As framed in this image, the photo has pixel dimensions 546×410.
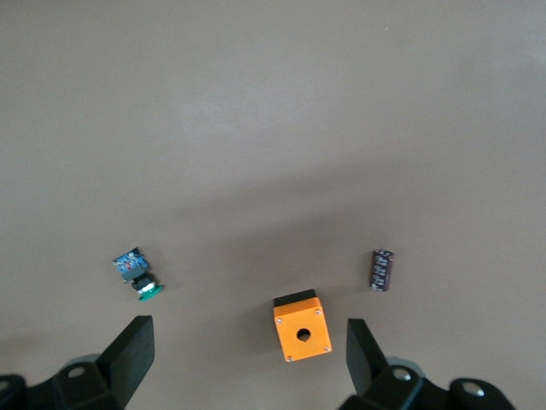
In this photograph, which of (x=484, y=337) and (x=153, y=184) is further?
(x=484, y=337)

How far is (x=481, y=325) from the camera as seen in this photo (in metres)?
0.578

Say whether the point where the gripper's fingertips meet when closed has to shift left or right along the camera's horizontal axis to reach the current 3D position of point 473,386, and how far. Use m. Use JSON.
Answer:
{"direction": "right", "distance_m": 0.069}

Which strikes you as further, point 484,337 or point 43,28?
point 484,337

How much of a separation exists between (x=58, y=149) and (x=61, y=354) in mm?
341

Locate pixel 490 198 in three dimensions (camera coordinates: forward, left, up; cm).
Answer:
(53.4, -35.1, 1.3)

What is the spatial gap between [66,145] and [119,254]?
18.2 cm

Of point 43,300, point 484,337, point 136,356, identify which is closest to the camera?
point 136,356

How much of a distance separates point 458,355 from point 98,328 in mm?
629

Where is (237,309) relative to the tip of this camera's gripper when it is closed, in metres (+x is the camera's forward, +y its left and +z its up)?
(0.386, 0.052, -0.112)

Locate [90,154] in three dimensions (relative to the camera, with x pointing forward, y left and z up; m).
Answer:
(0.490, 0.276, 0.078)

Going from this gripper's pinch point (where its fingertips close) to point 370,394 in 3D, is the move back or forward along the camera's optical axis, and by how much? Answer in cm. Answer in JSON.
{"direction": "back", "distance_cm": 6.8}

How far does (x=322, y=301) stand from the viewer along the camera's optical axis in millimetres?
554

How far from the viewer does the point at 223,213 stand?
0.517 metres

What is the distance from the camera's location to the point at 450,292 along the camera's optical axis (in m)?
0.563

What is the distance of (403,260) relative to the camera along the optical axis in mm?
547

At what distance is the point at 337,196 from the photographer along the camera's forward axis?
0.521 meters

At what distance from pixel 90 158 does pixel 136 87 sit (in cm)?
12.6

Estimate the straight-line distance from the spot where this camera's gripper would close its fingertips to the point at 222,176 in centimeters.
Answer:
36.5

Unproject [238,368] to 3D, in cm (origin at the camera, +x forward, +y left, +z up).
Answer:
(57.1, 6.4, -28.2)

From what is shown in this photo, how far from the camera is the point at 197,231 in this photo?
52.0 cm

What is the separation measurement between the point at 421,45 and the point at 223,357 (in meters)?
0.588

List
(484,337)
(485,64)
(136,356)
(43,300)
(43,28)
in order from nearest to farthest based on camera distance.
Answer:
(136,356), (43,28), (485,64), (43,300), (484,337)

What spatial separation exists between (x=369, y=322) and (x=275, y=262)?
197 millimetres

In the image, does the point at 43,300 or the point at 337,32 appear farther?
the point at 43,300

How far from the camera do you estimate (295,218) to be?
0.524 meters

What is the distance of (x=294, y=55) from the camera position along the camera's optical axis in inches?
18.78
